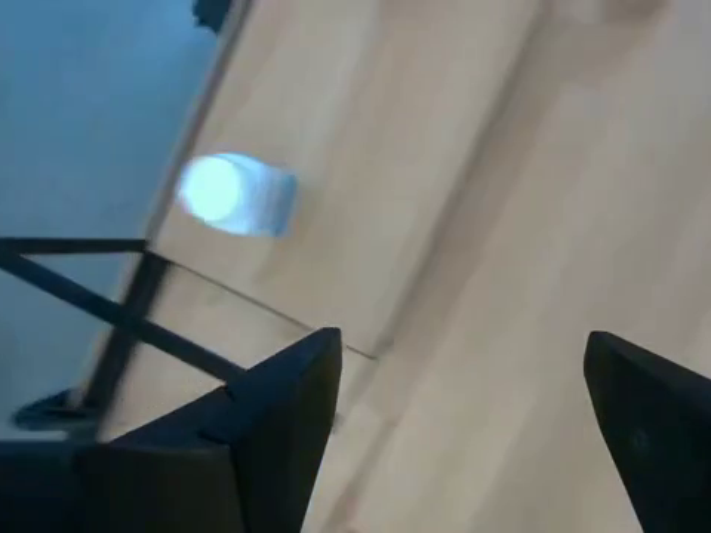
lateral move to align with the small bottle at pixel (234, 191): Left by 0.123 m
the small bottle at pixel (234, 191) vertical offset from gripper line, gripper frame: Up by 0.002 m
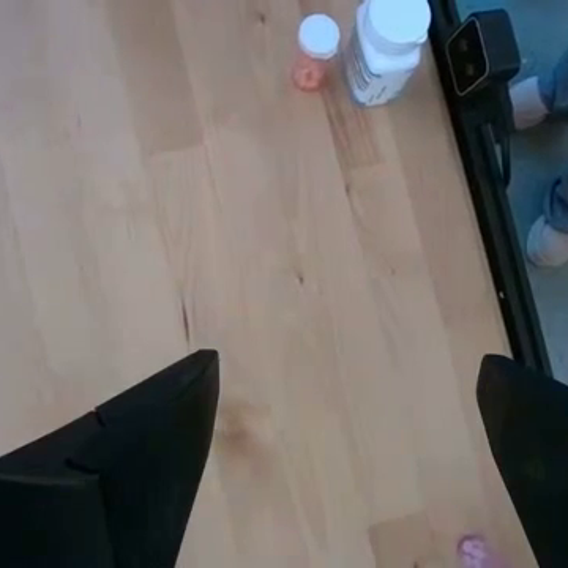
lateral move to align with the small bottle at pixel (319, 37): Left by 0.001 m
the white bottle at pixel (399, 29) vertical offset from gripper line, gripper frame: Up by 0.100 m
